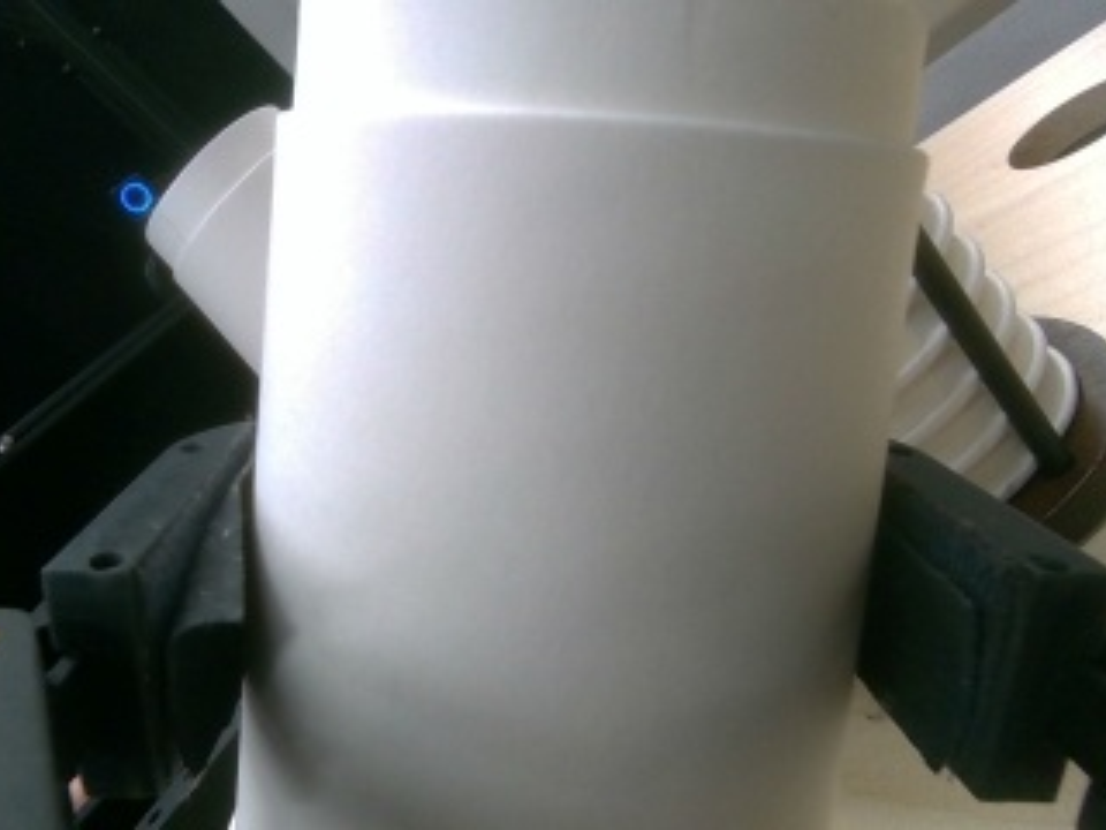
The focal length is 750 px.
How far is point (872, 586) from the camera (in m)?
0.081
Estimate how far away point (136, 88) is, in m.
1.534
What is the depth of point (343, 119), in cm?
6.3
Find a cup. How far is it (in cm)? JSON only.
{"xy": [561, 430], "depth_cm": 6.0}
